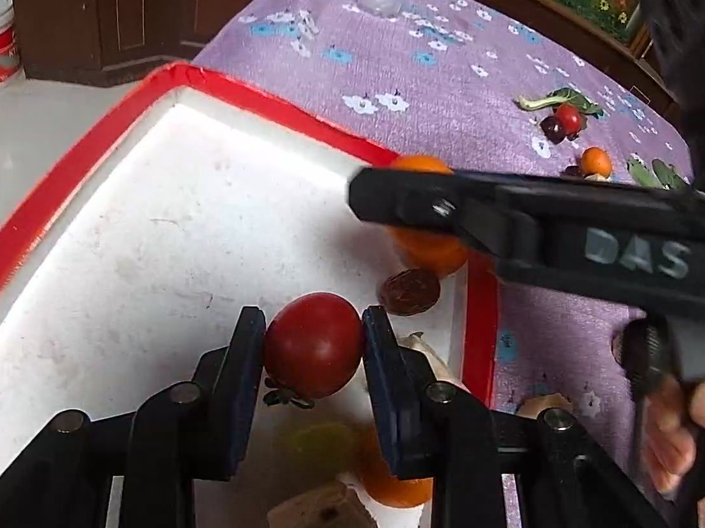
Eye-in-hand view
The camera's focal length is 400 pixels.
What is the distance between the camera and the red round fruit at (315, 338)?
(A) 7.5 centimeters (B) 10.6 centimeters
B
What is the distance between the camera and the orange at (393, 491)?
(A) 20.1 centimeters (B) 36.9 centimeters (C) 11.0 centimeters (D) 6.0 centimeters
C
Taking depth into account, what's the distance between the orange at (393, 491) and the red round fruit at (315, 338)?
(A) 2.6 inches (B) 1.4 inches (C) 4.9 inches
A
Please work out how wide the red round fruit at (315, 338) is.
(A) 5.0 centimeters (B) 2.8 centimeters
B
